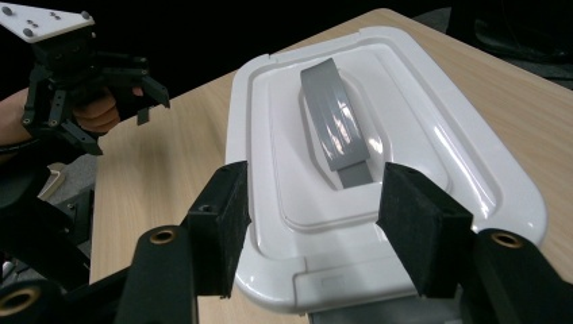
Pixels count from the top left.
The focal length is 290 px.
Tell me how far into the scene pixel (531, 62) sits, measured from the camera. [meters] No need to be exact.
Approx. 1.39 m
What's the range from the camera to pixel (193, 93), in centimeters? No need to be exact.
Approx. 54 cm
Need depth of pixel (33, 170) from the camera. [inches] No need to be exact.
Approx. 16 in
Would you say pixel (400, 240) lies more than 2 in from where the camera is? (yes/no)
Yes
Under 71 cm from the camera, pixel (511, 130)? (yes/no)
Yes
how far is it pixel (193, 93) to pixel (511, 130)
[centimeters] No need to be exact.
Approx. 49 cm
